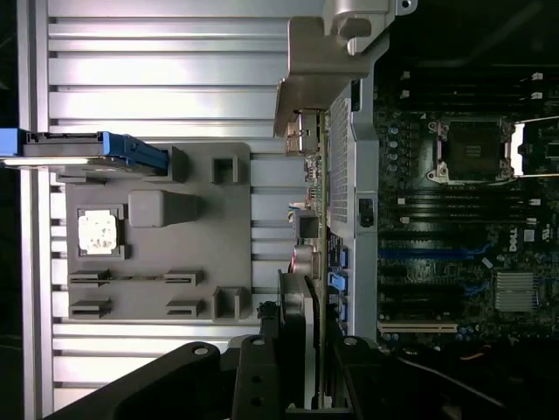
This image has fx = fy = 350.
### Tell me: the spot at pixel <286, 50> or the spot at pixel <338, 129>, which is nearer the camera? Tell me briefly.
Closer: the spot at pixel <338, 129>

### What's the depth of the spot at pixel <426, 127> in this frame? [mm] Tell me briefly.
I'd say 383 mm.

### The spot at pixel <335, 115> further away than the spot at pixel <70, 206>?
no

